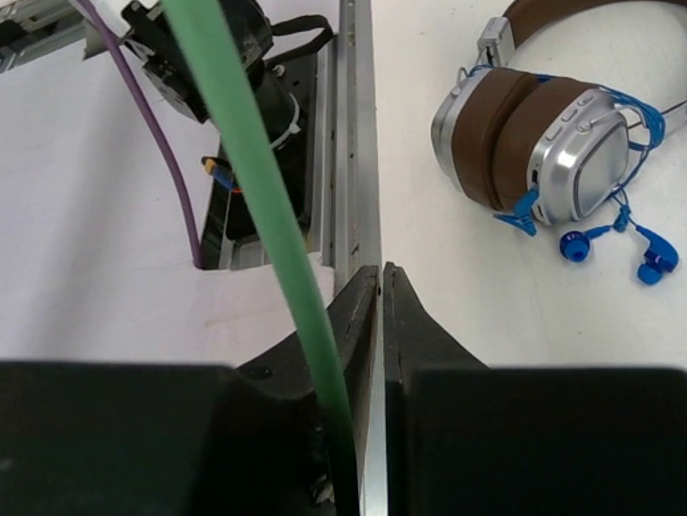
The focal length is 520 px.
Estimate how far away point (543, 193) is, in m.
0.268
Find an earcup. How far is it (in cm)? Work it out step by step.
Location: (503, 88)
Endpoints: (471, 197), (506, 69)
Size in the image = √((506 − 471)² + (197 − 69)²) = 133 px
Actual size ≈ 7.5 cm
Distance = focal length × actual size / size in the image = 520 × 7.5 / 133 = 29.3 cm
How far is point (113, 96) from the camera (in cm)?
59.7
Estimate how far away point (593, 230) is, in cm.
29.6
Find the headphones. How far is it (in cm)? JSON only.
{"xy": [536, 146], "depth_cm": 25.9}
